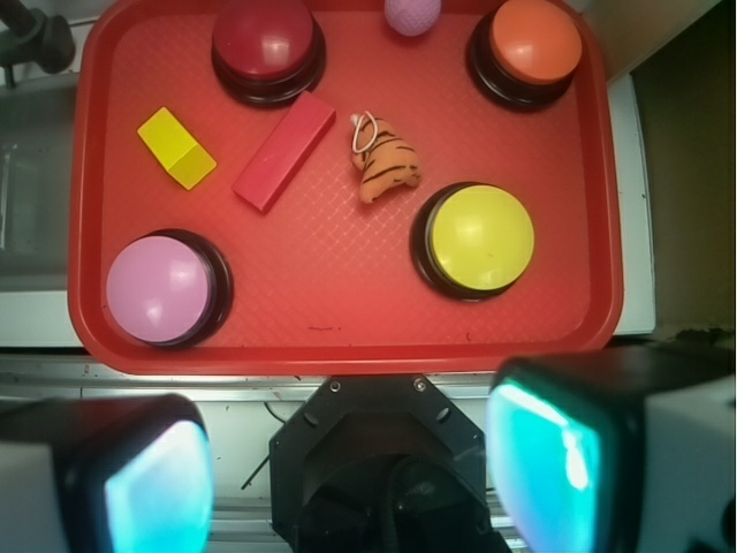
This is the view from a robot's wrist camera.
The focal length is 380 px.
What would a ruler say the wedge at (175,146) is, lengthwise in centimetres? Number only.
6.1
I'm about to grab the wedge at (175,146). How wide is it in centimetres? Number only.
2.9
